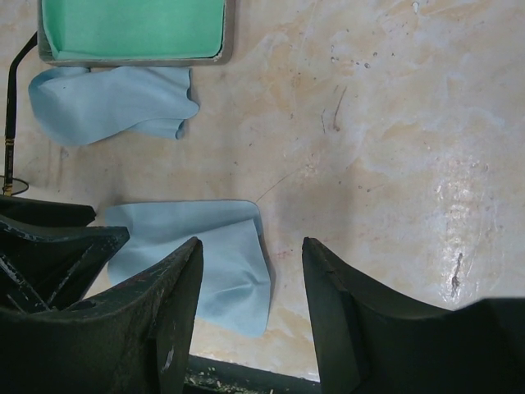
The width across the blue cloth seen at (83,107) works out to 4.9 cm.
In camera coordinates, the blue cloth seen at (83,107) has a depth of 25.1 cm.
